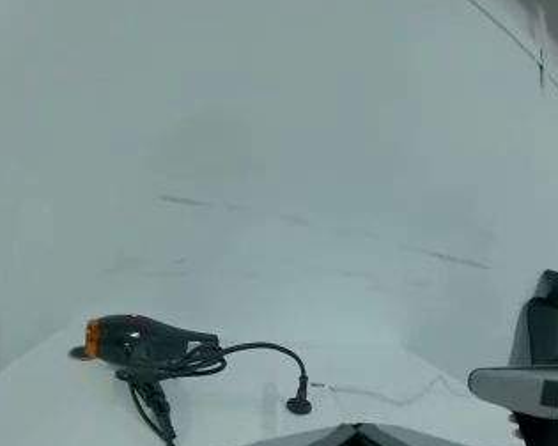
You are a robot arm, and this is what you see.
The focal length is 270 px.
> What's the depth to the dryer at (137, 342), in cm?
40.6 cm.
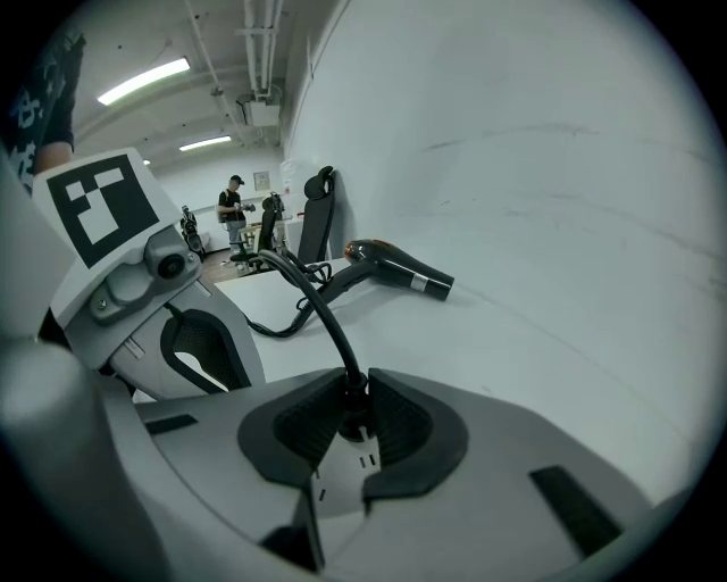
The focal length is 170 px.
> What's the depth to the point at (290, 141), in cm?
235.4 cm.
